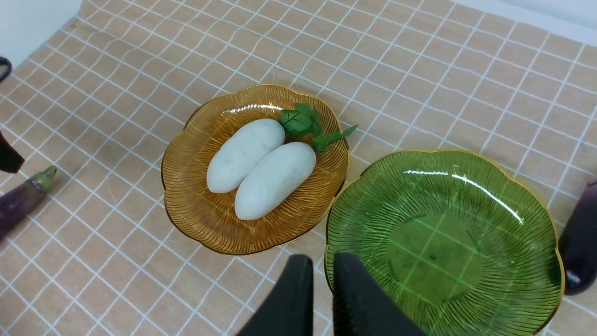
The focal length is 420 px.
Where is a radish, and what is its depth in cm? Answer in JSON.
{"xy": [260, 136], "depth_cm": 52.0}
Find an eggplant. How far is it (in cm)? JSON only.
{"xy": [577, 241], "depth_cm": 43.6}
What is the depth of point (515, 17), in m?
0.625
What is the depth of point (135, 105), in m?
0.642
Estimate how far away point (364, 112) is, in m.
0.595
